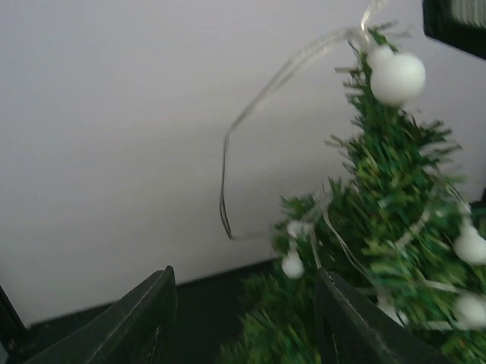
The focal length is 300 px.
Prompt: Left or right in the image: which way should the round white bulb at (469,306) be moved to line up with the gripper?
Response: left

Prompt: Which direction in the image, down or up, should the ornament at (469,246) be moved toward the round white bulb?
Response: down

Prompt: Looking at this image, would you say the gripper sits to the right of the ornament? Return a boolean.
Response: False

